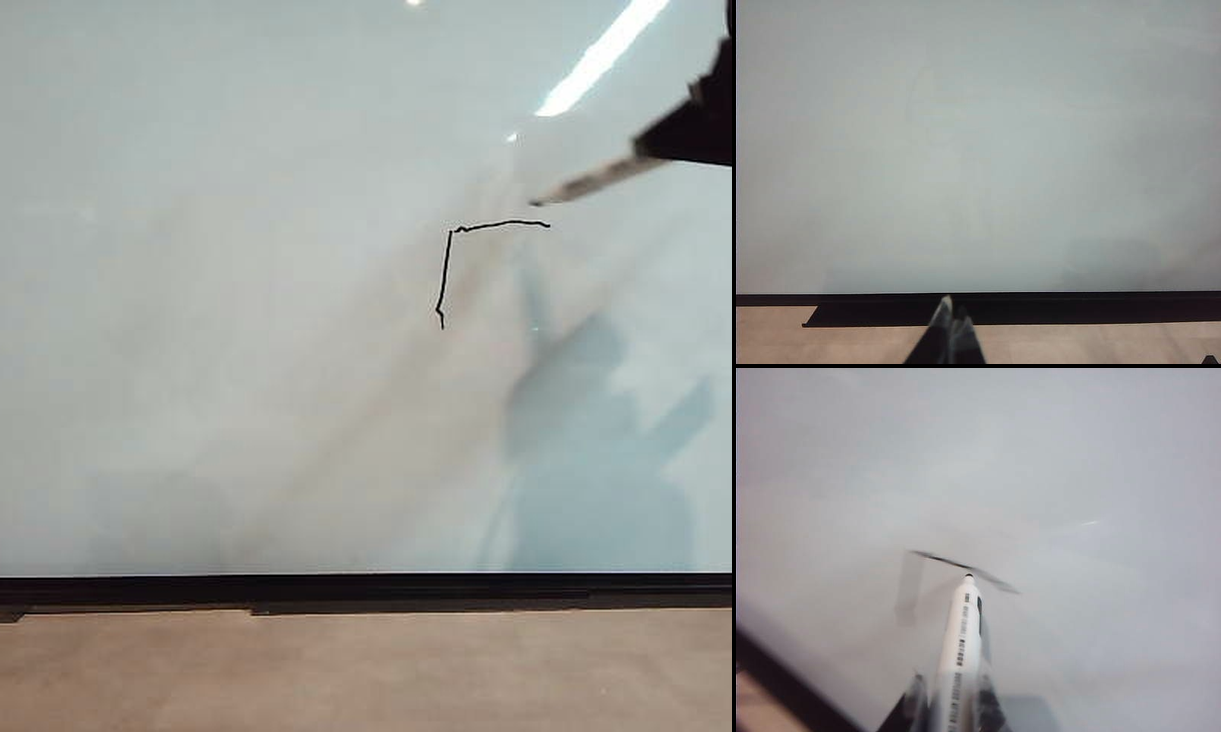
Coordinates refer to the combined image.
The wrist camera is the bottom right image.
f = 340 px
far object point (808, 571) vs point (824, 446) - Point (824, 446).
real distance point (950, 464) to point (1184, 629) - 26 cm.
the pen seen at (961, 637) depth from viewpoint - 12 cm.
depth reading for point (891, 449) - 40 cm.
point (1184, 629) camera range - 22 cm.
